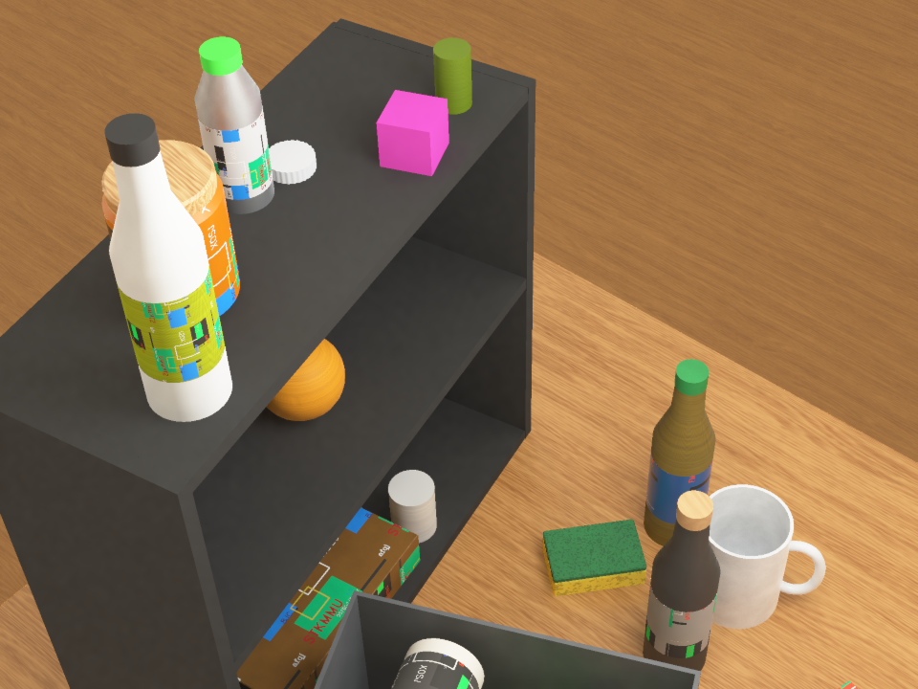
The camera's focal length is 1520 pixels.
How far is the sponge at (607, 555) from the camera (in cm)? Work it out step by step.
True span ≈ 9.6 cm
Edges: (546, 564), (642, 550)
Apparent span = √((642 - 546)² + (564 - 550)²) = 97 px
Depth = focal length · true span / apparent span = 1520 · 9.6 / 97 = 150.4 cm
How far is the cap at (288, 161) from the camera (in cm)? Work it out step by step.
True span ≈ 3.6 cm
Edges: (270, 164), (315, 158)
Apparent span = √((315 - 270)² + (164 - 158)²) = 45 px
Depth = focal length · true span / apparent span = 1520 · 3.6 / 45 = 121.6 cm
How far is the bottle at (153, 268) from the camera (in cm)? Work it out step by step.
True span ≈ 5.9 cm
Edges: (115, 276), (207, 258)
Apparent span = √((207 - 115)² + (276 - 258)²) = 94 px
Depth = focal length · true span / apparent span = 1520 · 5.9 / 94 = 95.4 cm
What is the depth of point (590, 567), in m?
1.481
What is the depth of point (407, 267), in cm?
147.8
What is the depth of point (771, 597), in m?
1.442
